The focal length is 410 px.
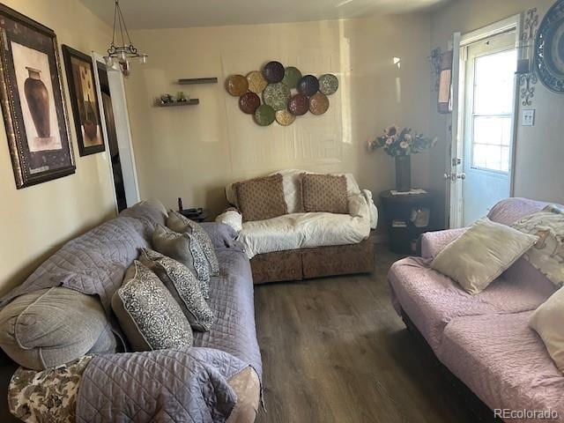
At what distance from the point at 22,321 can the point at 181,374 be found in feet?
1.77

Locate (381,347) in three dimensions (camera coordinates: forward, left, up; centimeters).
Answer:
(262, -63, -86)

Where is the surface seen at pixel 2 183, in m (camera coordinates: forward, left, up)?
(1.84, 1.25, 0.12)

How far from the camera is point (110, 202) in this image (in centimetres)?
344

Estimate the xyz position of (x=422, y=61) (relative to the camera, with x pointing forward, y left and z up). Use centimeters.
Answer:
(446, -151, 162)

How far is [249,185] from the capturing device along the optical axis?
414 centimetres

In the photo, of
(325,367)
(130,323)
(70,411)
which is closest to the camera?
(70,411)

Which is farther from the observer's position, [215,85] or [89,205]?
[215,85]

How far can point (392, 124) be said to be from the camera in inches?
179

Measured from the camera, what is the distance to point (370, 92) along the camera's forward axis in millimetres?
4465

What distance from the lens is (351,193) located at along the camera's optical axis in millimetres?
4223

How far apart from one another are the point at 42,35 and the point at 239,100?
2.16 metres

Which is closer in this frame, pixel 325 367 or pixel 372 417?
pixel 372 417

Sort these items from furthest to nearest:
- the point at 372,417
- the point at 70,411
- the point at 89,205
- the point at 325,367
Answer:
1. the point at 89,205
2. the point at 325,367
3. the point at 372,417
4. the point at 70,411

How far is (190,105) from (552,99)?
3.18 metres

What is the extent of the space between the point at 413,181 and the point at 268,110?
1.81 meters

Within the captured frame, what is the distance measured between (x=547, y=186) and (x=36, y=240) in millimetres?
3230

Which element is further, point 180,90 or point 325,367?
point 180,90

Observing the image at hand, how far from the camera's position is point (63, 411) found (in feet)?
4.25

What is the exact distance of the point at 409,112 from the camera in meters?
4.55

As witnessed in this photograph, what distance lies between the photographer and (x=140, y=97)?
425 centimetres

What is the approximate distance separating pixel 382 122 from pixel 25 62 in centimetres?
342

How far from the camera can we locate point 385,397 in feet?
7.08
